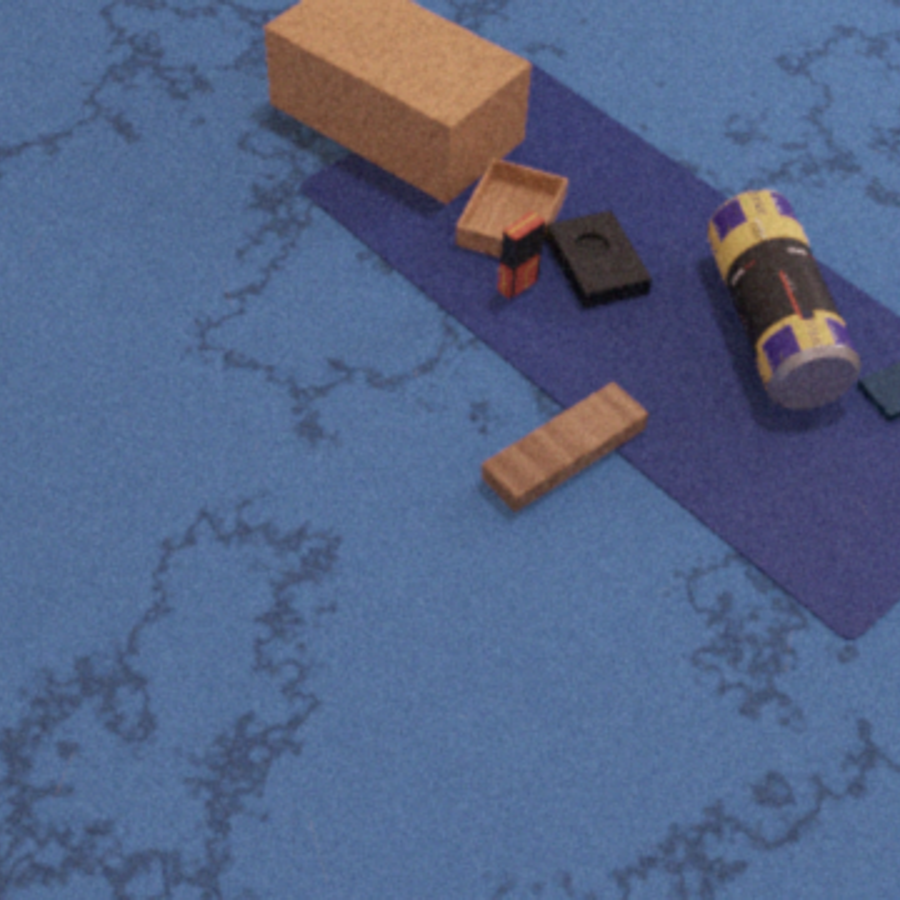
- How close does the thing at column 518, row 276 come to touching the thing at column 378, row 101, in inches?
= 2.9
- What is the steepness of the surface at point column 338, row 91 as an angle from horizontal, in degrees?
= 90
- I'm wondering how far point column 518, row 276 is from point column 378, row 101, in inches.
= 5.8
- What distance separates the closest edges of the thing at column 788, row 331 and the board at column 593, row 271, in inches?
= 1.6
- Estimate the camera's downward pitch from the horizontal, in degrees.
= 52
